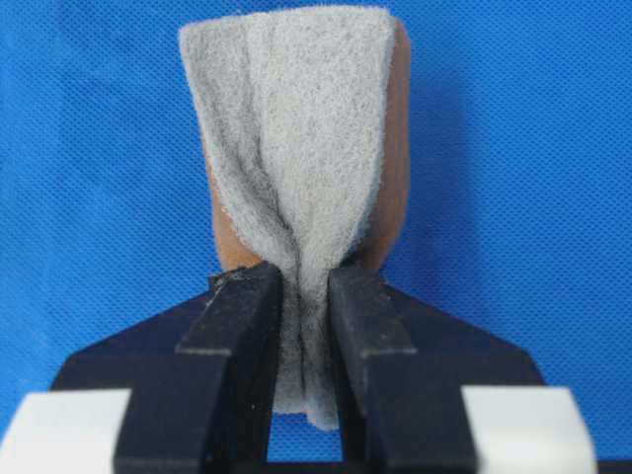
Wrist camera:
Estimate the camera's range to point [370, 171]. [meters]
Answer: 0.146 m
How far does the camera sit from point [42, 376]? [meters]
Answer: 0.182 m
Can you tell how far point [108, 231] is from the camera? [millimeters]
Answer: 183 mm
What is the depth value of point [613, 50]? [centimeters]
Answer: 18.7 cm
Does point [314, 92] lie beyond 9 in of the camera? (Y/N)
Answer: N
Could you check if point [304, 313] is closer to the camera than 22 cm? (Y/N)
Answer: Y
